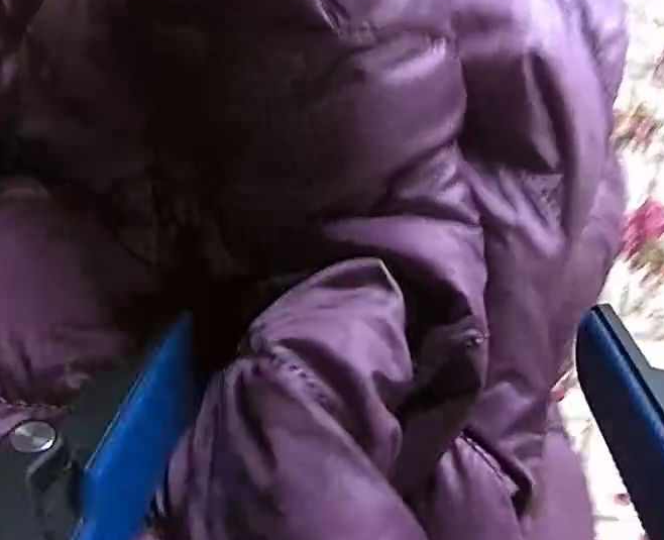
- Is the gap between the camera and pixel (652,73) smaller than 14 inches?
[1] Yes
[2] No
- 1
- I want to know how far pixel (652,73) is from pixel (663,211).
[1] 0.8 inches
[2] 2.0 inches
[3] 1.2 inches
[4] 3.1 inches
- 4
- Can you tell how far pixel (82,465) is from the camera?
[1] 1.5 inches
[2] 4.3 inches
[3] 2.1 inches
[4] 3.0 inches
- 4
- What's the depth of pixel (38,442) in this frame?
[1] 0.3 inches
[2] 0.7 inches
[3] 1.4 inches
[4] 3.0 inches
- 4
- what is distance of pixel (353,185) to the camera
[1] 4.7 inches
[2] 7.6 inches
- 1
